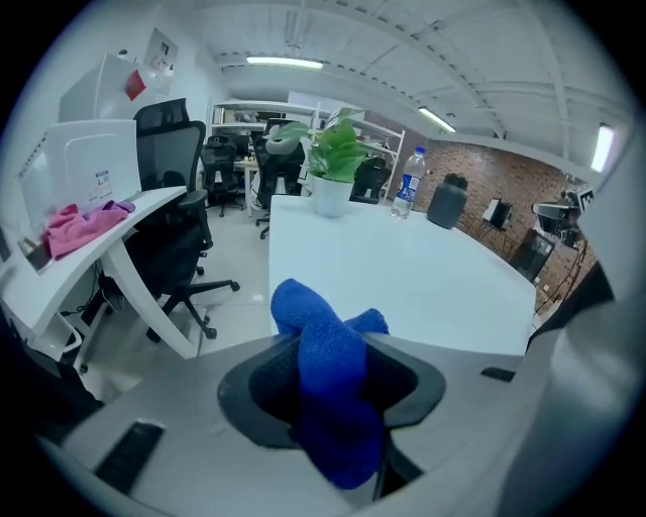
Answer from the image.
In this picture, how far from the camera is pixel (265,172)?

135.5 centimeters

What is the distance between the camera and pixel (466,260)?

32.8 centimeters

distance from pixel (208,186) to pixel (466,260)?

284.1 centimeters

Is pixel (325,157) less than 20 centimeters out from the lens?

no

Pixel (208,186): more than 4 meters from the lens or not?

no

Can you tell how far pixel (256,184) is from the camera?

143.3 centimeters

